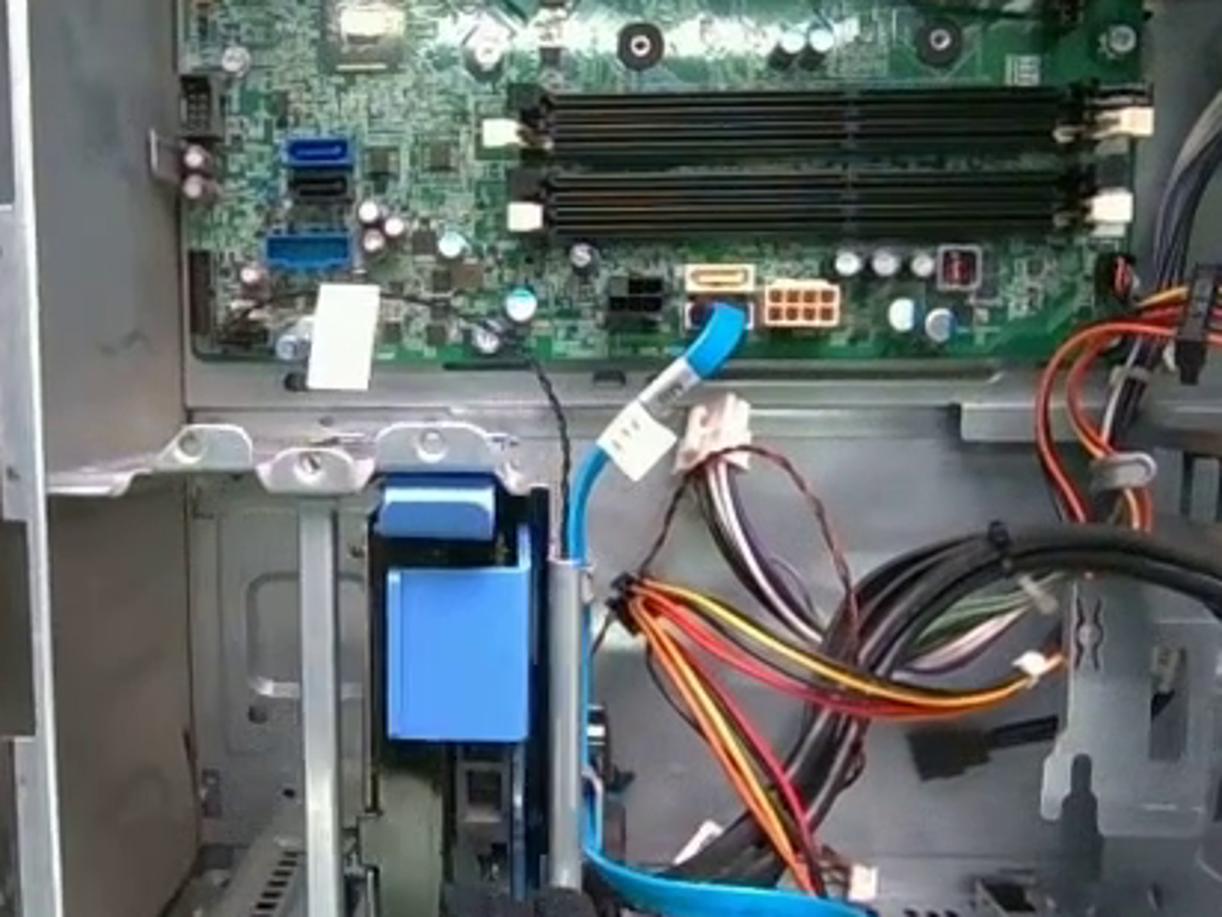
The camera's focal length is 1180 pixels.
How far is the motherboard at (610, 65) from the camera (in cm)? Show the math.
Actual size ≈ 24.2 cm
Edges: (185, 65), (1143, 65)
Size in the image = 1143 − 185 = 958 px
Distance = focal length × actual size ÷ size in the image = 1180 × 24.2 ÷ 958 = 29.8 cm
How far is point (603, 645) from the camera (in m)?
0.326
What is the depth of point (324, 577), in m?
0.177
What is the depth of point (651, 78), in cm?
29.8
